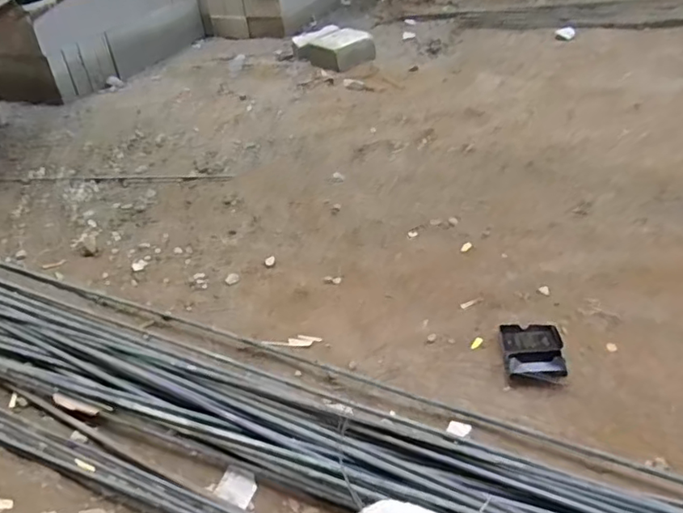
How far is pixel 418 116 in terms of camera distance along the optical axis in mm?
1857

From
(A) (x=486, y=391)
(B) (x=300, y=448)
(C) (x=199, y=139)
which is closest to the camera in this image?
(B) (x=300, y=448)

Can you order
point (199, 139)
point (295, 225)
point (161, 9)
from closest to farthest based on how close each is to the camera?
point (295, 225) → point (199, 139) → point (161, 9)

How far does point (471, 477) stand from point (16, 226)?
1.239m

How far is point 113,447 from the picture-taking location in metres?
0.895

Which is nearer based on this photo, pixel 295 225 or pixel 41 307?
pixel 41 307

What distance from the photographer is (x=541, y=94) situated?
1.894 m

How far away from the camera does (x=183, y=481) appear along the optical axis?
0.847 m

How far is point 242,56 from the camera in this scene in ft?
8.180

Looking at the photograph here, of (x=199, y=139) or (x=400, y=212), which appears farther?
(x=199, y=139)

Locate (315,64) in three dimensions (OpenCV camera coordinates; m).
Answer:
(-0.105, -0.773, 2.363)

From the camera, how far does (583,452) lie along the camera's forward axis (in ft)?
2.743

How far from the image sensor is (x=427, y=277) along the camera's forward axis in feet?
3.975

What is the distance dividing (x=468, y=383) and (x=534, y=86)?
4.328ft

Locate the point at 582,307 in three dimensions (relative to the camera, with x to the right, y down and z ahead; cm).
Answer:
(43.7, 9.1, 109.8)

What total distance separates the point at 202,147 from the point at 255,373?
99.5 centimetres

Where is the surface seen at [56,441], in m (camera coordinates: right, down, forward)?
(-0.443, 0.286, 0.904)

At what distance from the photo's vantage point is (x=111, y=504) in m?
0.825

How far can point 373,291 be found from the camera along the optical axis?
46.72 inches

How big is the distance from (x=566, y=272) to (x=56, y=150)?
1.555 meters

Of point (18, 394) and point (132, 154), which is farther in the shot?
point (132, 154)

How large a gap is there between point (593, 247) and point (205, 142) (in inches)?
45.63

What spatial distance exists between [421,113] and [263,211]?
696 mm
